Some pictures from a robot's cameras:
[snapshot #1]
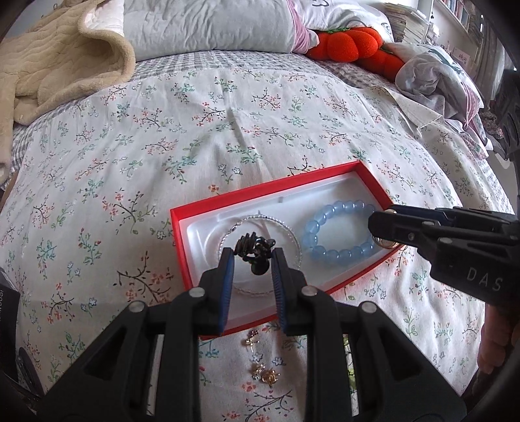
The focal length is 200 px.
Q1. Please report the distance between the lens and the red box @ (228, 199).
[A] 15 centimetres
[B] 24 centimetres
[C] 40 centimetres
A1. A

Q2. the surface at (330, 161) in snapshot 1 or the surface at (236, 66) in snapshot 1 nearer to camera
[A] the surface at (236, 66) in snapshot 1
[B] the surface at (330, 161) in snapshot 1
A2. B

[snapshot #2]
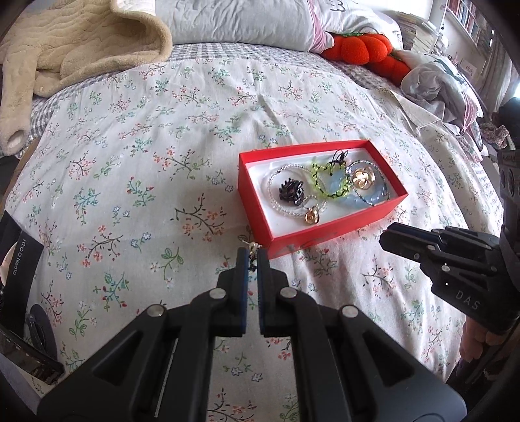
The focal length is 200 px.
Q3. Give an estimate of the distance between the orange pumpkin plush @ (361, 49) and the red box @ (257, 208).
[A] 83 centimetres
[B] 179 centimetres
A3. A

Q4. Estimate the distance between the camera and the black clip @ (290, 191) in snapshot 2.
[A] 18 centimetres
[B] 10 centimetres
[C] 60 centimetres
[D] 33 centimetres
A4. A

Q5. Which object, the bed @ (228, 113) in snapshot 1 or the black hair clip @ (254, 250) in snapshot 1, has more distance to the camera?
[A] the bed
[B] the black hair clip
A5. A

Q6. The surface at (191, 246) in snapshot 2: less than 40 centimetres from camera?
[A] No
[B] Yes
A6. B

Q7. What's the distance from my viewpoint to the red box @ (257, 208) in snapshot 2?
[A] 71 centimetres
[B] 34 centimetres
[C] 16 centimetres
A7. C

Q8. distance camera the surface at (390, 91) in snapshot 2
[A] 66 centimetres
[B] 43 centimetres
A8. B

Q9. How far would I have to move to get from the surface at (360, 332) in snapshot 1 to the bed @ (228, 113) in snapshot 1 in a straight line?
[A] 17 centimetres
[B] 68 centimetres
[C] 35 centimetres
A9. C

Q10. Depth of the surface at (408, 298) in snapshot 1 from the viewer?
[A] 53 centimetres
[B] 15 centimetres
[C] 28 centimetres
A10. B

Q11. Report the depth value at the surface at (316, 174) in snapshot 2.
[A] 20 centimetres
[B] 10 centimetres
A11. A

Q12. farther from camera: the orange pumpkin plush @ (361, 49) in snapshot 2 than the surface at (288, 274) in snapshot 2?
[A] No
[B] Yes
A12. B

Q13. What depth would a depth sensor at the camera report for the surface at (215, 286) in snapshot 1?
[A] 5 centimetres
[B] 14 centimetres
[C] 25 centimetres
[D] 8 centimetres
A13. D

